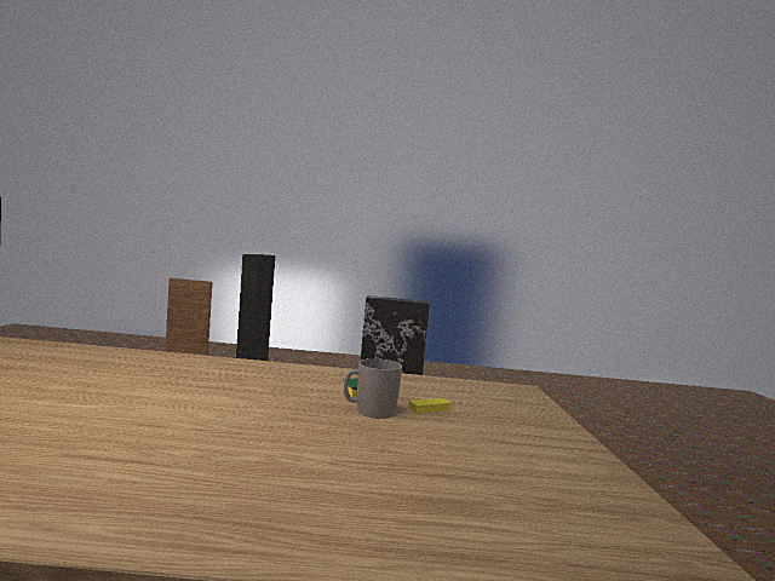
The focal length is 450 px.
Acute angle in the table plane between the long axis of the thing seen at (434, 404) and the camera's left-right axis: 27 deg
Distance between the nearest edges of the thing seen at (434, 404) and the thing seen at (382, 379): 38 millimeters
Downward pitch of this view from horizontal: 4 deg
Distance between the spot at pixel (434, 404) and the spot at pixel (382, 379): 152 millimeters
